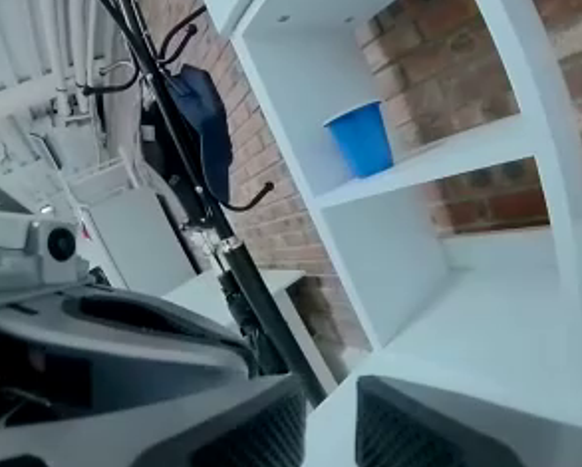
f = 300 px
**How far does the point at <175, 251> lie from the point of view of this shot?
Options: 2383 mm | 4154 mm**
2383 mm

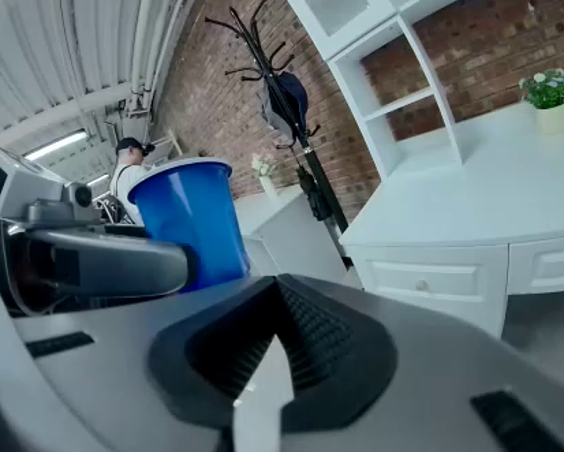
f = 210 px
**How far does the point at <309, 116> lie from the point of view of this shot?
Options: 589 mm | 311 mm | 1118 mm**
1118 mm

